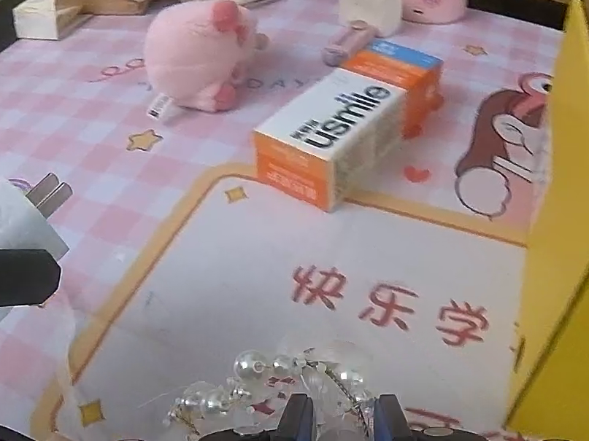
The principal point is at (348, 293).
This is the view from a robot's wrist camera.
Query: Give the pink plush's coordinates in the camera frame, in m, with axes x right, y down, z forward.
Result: (-0.094, -0.162, 0.346)
